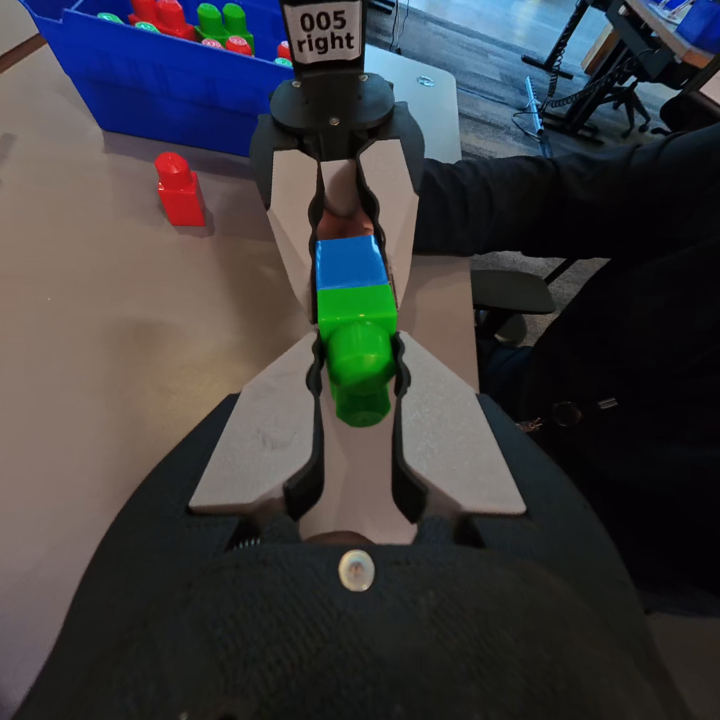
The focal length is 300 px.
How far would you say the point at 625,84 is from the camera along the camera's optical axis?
2615 mm

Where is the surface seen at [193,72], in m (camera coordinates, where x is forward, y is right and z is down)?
(0.291, -0.161, -0.277)

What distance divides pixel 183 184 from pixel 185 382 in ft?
0.601

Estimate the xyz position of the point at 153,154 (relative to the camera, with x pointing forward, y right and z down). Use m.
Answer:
(0.343, -0.235, -0.233)

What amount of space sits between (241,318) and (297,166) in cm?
15.0

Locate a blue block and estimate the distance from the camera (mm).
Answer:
[350, 265], 135 mm

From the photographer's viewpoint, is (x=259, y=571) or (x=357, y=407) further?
(x=357, y=407)

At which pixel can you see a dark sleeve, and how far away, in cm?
(545,202), 35.2 cm

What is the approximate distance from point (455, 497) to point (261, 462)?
4.5 cm

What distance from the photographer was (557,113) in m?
2.504

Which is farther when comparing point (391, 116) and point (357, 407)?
point (391, 116)

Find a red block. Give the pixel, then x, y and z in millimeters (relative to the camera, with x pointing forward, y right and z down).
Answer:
(181, 195), at (279, -165, -152)

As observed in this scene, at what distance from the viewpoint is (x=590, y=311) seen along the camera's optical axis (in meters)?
0.366

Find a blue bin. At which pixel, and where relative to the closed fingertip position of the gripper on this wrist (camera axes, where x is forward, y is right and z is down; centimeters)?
[163, 89], offset (15.2, -19.7, -25.8)

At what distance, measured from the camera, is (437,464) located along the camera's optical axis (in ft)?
0.236

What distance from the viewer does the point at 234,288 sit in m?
0.288

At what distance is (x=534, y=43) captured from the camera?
3.218m

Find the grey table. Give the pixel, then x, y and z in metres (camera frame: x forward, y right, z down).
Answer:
[97,311], at (0.250, -0.217, -0.040)

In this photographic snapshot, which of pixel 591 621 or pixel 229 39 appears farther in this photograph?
pixel 229 39

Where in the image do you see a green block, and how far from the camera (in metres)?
(356, 311), 0.119 metres

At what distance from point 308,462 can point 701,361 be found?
1.187ft

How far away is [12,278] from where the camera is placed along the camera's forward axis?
9.76 inches

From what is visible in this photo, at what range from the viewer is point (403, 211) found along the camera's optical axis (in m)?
0.151
